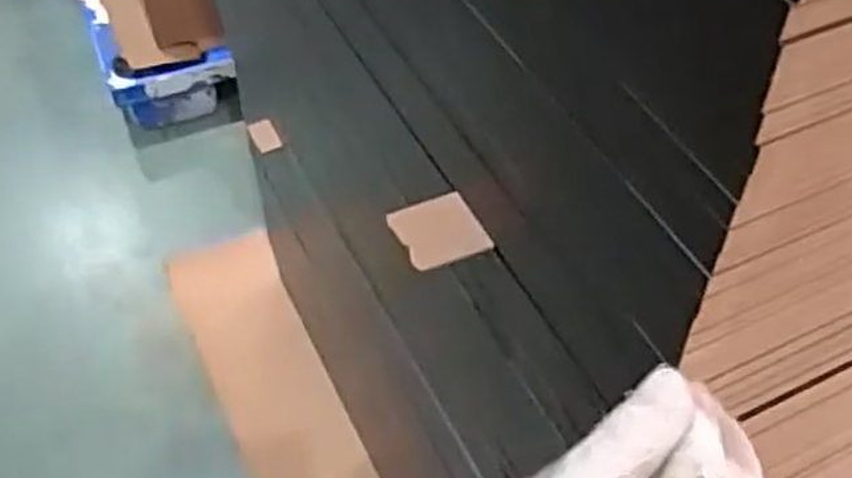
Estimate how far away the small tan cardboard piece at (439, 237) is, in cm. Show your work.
Edge pixels: (385, 219), (494, 247)
Physical size ≈ 6.3 cm
Size in the image = sqrt((494 - 385)^2 + (247 - 219)^2) = 113 px
Focal length ≈ 920 px
Depth = focal length * physical size / size in the image = 920 * 6.3 / 113 = 51.3 cm
